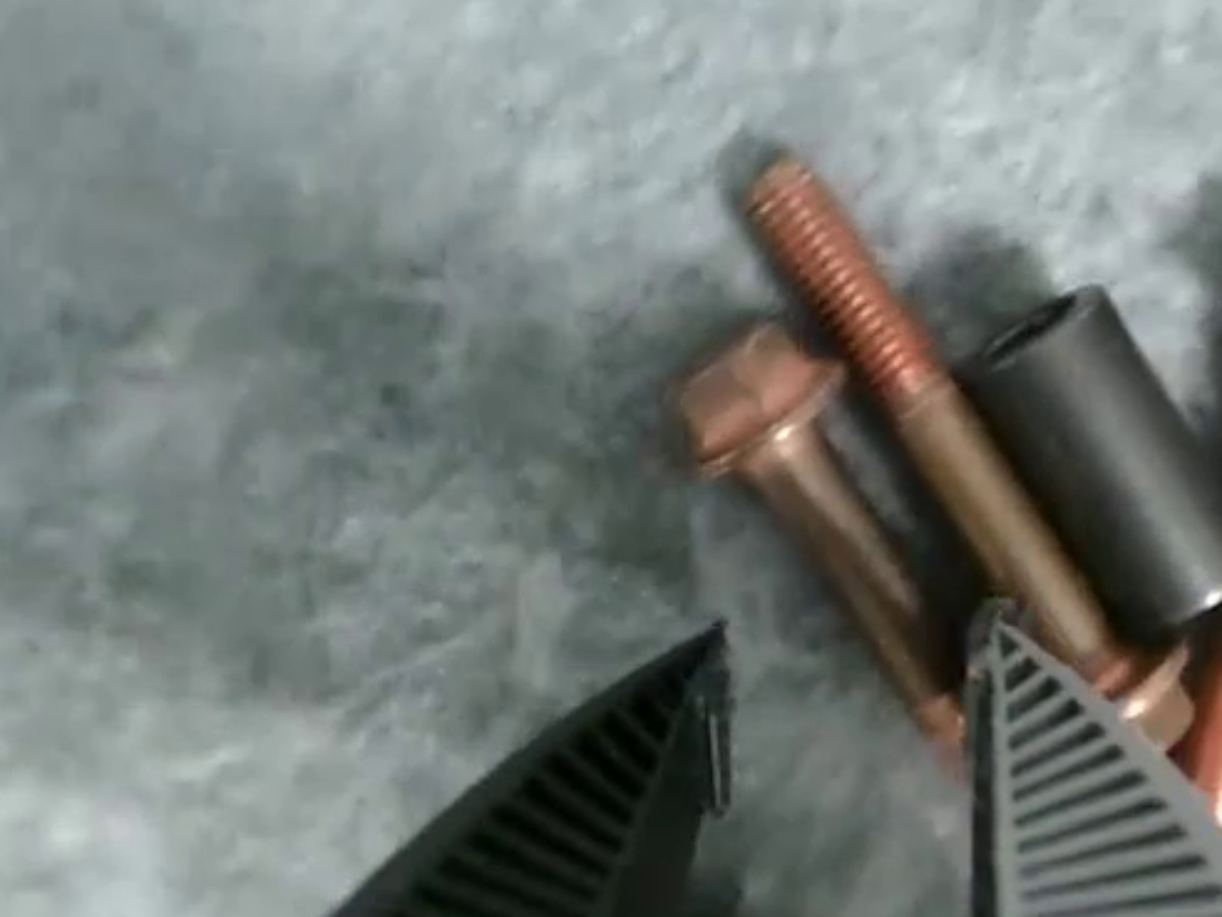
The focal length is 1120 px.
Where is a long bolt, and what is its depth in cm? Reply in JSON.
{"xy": [751, 406], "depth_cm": 11.8}
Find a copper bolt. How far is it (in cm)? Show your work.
Pixel: (801, 222)
Edge pixels: (755, 182), (1177, 735)
Apparent span = √((1177 - 755)² + (735 - 182)²) = 696 px
Physical span ≈ 7.8 cm
Depth = focal length · physical span / apparent span = 1120 · 7.8 / 696 = 12.6 cm
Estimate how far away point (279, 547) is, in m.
0.127
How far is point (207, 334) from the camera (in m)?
0.123
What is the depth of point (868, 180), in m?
0.128
